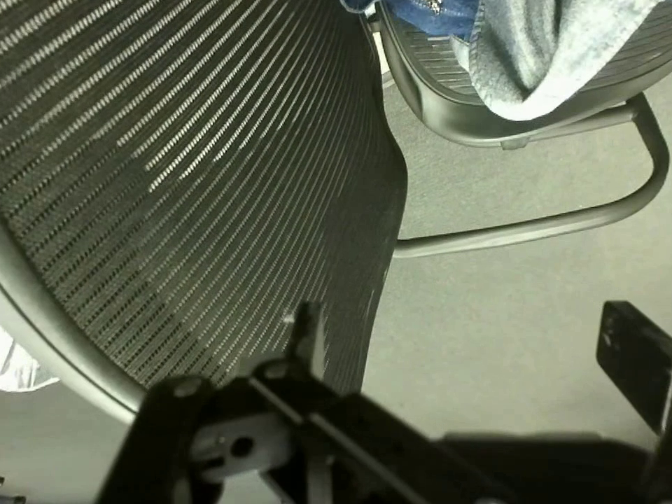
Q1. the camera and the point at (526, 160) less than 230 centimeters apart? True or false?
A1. true

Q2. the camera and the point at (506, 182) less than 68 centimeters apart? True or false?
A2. false

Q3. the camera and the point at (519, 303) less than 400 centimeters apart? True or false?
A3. true

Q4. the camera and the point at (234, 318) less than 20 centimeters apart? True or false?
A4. false

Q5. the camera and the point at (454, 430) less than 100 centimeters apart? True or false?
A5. false

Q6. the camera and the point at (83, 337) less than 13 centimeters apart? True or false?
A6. false

